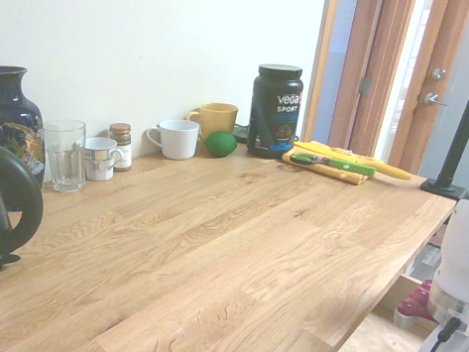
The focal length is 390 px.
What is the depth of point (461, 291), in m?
0.465
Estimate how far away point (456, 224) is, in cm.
46.1
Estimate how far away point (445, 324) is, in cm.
48.6
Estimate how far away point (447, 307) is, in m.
0.481
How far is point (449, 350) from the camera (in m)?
0.459
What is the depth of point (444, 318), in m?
0.486
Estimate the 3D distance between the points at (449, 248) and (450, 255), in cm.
0.8
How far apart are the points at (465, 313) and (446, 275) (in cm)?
4.7
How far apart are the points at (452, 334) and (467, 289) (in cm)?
5.8
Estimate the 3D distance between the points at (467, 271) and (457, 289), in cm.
3.0
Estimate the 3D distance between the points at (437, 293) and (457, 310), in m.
0.029
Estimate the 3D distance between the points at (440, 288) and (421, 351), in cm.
8.2
